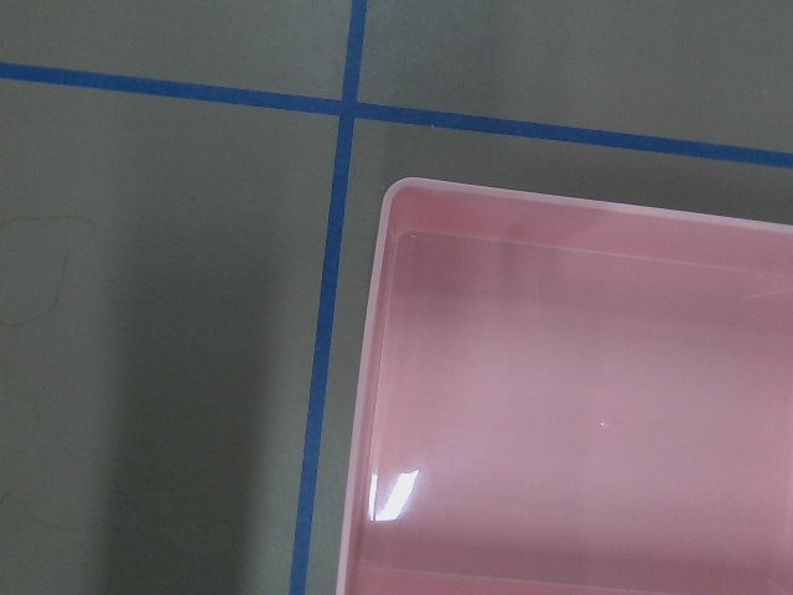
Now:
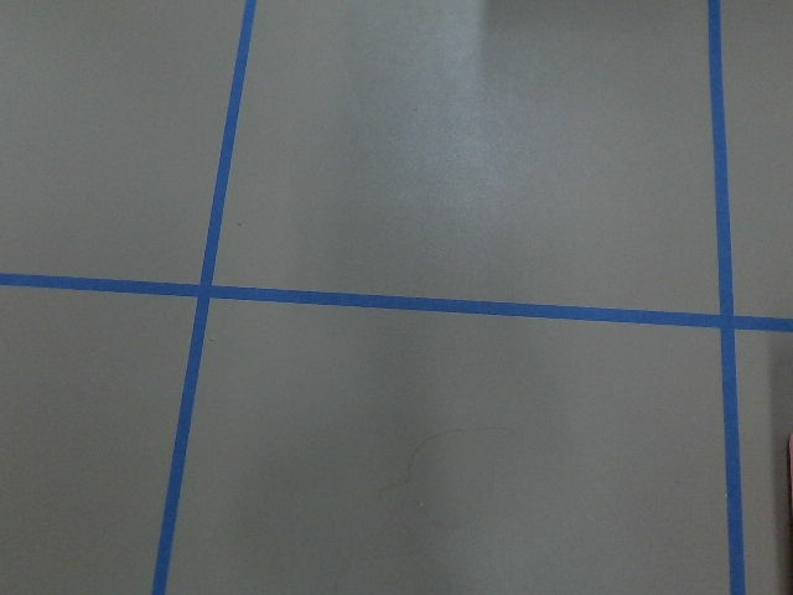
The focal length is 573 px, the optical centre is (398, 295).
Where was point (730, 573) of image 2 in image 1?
[312, 375]
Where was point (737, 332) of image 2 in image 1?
[357, 121]
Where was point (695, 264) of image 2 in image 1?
[321, 41]
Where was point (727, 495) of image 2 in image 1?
[321, 297]
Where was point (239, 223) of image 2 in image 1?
out of view
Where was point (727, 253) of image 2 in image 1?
[360, 30]
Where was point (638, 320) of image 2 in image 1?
[248, 103]
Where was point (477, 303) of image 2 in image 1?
[62, 72]
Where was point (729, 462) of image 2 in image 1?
[327, 263]
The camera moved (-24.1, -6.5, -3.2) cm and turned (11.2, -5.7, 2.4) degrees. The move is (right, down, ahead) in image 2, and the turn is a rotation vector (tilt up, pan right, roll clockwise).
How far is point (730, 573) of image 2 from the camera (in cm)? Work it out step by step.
Match in image 1: (312, 375)
Lens distortion: small
Corrected for the turn = (312, 375) rotated by (-11.2, 5.7, -2.4) degrees = (373, 495)
Disparity in x = 373 − 730 = -357 px
Pixels from centre = 373 − 398 = -25 px
Depth = (focal length × move right − pixels from centre × move ahead) / disparity = (573 × (-24.1) − (-25) × (-3.2)) / (-357) = (-13809.3 − 80) / (-357) = -13889.3 / (-357) = 38.9 cm
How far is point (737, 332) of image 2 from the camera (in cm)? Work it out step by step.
Match in image 1: (357, 121)
Lens distortion: small
Corrected for the turn = (357, 121) rotated by (-11.2, 5.7, -2.4) degrees = (410, 239)
Disparity in x = 410 − 737 = -327 px
Pixels from centre = 410 − 398 = 12 px
Depth = (focal length × move right − pixels from centre × move ahead) / disparity = (573 × (-24.1) − 12 × (-3.2)) / (-327) = (-13809.3 − (-38.4)) / (-327) = -13770.9 / (-327) = 42.1 cm
